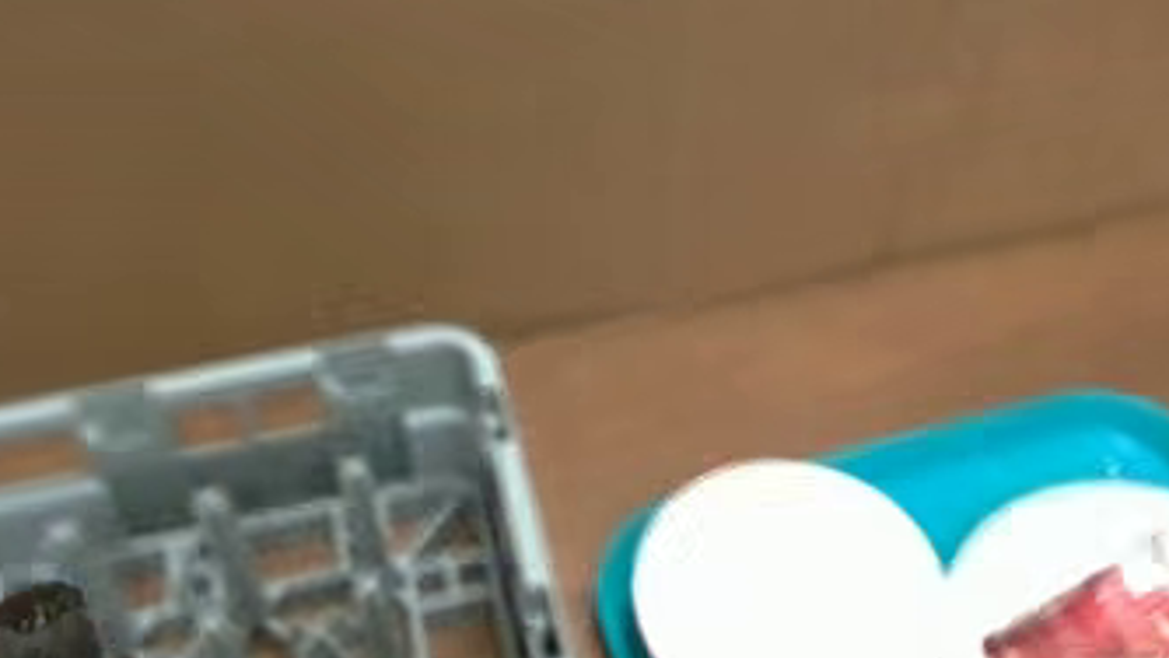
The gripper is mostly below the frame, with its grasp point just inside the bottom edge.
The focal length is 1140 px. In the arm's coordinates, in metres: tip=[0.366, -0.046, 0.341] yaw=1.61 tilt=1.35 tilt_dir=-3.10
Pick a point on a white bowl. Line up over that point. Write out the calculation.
White bowl: pixel (785, 603)
Spot straight below the gripper: below the picture
Error right in the picture ≈ 0.057 m
Error up in the picture ≈ 0.207 m
Picture right, in the arm's axes = (cos(yaw), sin(yaw)) = (cos(1.61), sin(1.61)) = (-0.039, 0.999)
Picture up, in the arm's axes = (-sin(yaw), cos(yaw)) = (-0.999, -0.039)
Move = error right × picture right + error up × picture up = 0.057 × (-0.039, 0.999) + 0.207 × (-0.999, -0.039) = (-0.209, 0.049) m
New position = tip + move = (0.366, -0.046) + (-0.209, 0.049) = (0.157, 0.003) m
Distance to move = √((-0.209)² + 0.049²) = 0.215 m
Lined up before moving (within 0.02 m)? 0.215 ≥ 0.02, so no
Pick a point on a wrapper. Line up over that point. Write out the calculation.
Wrapper: pixel (1111, 621)
Spot straight below the gripper: below the picture
Error right in the picture ≈ 0.195 m
Error up in the picture ≈ 0.217 m
Picture right, in the arm's axes = (cos(yaw), sin(yaw)) = (cos(1.61), sin(1.61)) = (-0.039, 0.999)
Picture up, in the arm's axes = (-sin(yaw), cos(yaw)) = (-0.999, -0.039)
Move = error right × picture right + error up × picture up = 0.195 × (-0.039, 0.999) + 0.217 × (-0.999, -0.039) = (-0.224, 0.186) m
New position = tip + move = (0.366, -0.046) + (-0.224, 0.186) = (0.142, 0.140) m
Distance to move = √((-0.224)² + 0.186²) = 0.291 m
Lined up before moving (within 0.02 m)? 0.291 ≥ 0.02, so no
